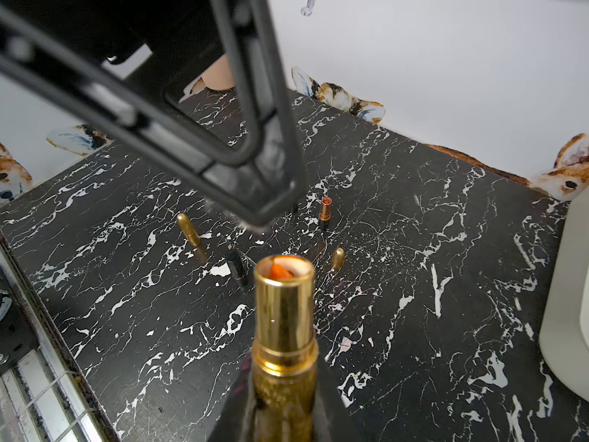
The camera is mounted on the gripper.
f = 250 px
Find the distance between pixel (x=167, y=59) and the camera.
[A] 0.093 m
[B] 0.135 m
A
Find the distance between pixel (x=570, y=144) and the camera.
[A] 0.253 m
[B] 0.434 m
B
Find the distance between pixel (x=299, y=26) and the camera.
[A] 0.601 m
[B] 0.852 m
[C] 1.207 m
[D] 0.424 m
A
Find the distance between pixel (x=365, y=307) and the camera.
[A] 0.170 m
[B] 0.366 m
B
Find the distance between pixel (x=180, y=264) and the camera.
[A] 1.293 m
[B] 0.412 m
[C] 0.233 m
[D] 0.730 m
B
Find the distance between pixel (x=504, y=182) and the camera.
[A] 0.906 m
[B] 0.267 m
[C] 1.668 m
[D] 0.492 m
D
